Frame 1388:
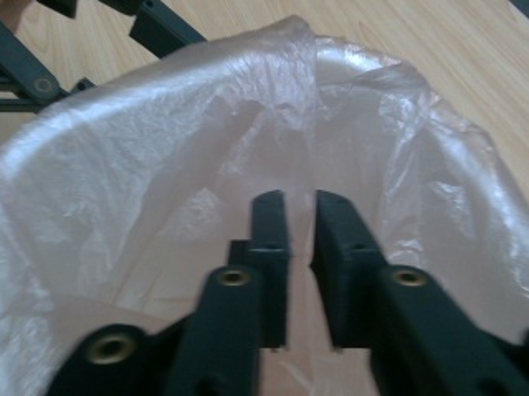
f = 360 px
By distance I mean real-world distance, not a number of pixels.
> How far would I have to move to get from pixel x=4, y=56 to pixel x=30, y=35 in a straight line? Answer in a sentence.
Measured in 3D, the distance from pixel x=4, y=56 to pixel x=30, y=35 is 22.7 cm.
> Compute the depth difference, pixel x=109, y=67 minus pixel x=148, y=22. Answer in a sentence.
Along the optical axis, pixel x=109, y=67 is offset behind pixel x=148, y=22 by 14.3 cm.
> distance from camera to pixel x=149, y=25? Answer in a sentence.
The distance between the lens and pixel x=149, y=25 is 16.5 cm.
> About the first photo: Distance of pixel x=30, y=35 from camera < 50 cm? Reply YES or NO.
YES
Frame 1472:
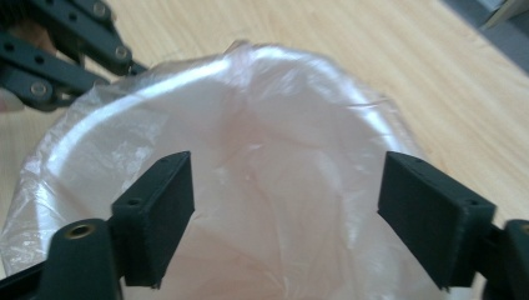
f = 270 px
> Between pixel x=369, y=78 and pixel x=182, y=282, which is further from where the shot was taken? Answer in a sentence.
Ranking pixel x=182, y=282 and pixel x=369, y=78 by depth, the farther comes out as pixel x=369, y=78.
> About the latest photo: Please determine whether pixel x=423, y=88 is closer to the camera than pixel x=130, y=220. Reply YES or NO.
NO
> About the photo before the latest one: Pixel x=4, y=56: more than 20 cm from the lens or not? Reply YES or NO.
NO
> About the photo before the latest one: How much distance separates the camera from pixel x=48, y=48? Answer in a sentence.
Pixel x=48, y=48 appears at a camera distance of 31.0 cm.
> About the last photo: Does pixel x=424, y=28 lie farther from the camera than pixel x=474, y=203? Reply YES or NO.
YES
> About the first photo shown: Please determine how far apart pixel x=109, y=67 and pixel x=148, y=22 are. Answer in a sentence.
Measured in 3D, the distance from pixel x=109, y=67 to pixel x=148, y=22 is 16.6 cm.
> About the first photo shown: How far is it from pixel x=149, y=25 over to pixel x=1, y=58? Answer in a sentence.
The actual distance between pixel x=149, y=25 and pixel x=1, y=58 is close to 6.2 cm.
